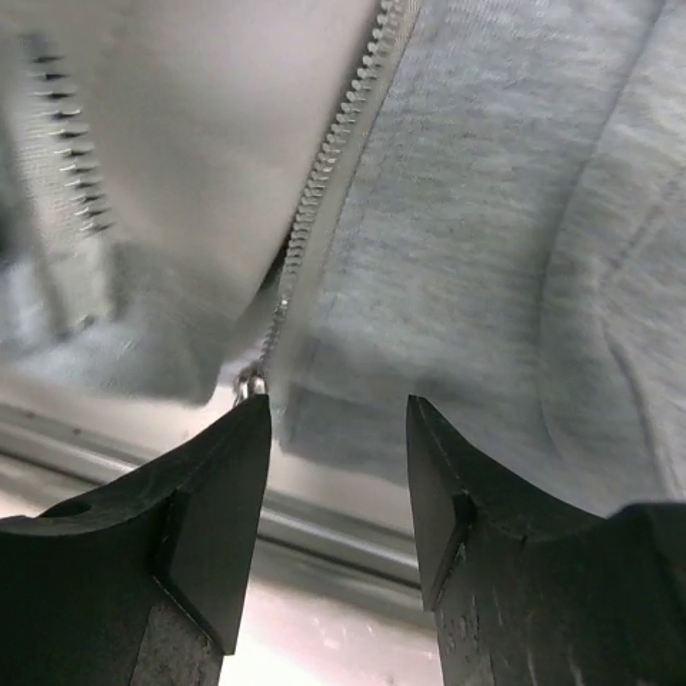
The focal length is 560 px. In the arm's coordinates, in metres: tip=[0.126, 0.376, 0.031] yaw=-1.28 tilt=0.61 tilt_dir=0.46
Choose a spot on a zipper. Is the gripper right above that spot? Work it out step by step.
Zipper: at (332, 157)
Where the gripper would land: (339, 402)
Error right in the image ≈ 0.000 m
Error up in the image ≈ 0.064 m
Image right, in the arm's axes = (cos(yaw), sin(yaw)) = (cos(-1.28), sin(-1.28)) = (0.287, -0.958)
Image up, in the arm's axes = (-sin(yaw), cos(yaw)) = (0.958, 0.287)
Move = error right * image right + error up * image up = 0.000 * (0.287, -0.958) + 0.064 * (0.958, 0.287) = (0.061, 0.018) m
Goal = tip + move = (0.126, 0.376) + (0.061, 0.018) = (0.187, 0.394) m
Distance to move = sqrt(0.061^2 + 0.018^2) = 0.064 m
Lined up (within 0.02 m)? 0.064 >= 0.02, so no
